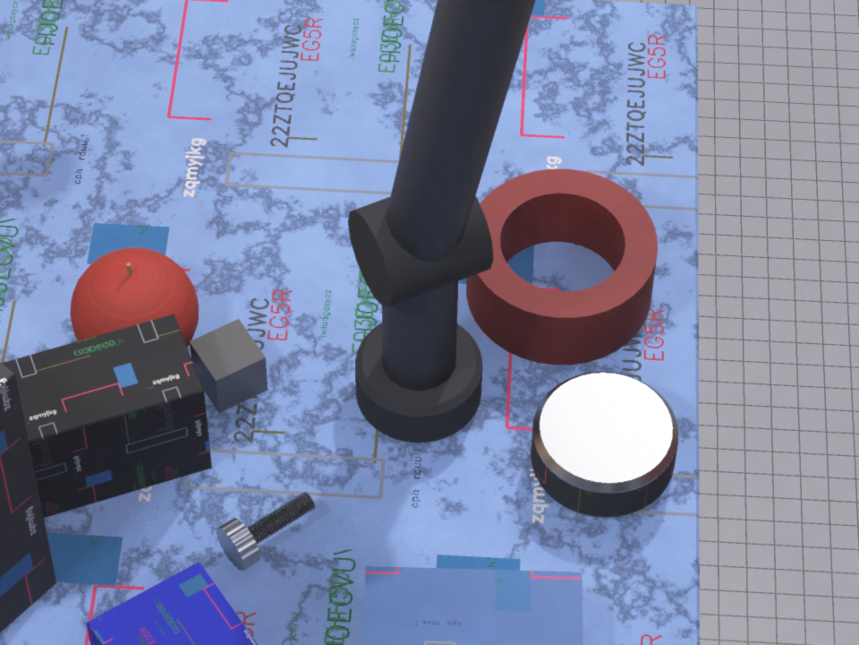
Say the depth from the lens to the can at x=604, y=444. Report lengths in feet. 5.0 ft
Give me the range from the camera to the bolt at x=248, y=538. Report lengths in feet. 4.9 ft
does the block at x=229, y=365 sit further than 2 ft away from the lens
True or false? true
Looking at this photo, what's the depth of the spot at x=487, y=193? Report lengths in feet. 5.5 ft
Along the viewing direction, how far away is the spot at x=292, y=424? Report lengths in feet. 5.1 ft
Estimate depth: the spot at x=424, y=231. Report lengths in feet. 4.6 ft
